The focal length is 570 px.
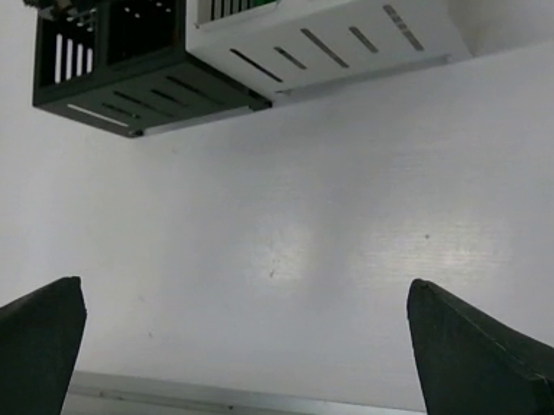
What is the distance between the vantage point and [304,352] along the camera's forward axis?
49.7cm

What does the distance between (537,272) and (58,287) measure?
0.369 metres

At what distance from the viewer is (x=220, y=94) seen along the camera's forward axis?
1.677 ft

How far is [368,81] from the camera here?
1.639 ft

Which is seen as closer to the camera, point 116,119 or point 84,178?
point 116,119

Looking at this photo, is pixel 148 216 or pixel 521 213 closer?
pixel 521 213

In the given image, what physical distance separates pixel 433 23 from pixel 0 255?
614mm

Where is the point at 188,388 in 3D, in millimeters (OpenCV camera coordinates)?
(-88, 180, 558)

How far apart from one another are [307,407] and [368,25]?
0.316 meters

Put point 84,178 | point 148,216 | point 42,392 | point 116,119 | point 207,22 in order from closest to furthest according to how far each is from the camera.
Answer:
1. point 42,392
2. point 207,22
3. point 116,119
4. point 148,216
5. point 84,178

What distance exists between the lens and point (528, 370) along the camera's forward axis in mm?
86

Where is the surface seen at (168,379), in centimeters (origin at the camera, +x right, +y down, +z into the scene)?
(-11.0, 17.4, 56.9)

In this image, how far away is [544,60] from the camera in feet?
1.404

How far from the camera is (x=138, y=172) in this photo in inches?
24.73

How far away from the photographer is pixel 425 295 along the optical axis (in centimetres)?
13.4

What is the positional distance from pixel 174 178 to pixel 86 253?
0.151 meters

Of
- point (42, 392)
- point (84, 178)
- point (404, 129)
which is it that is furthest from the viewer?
point (84, 178)

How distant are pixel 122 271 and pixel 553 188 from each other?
0.433 meters

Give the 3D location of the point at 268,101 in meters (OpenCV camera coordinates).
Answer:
(-0.009, -0.101, 0.547)

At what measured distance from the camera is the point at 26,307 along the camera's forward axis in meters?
0.116

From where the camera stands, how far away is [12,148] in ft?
2.478

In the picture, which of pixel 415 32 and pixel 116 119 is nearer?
pixel 415 32

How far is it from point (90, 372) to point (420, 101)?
453mm
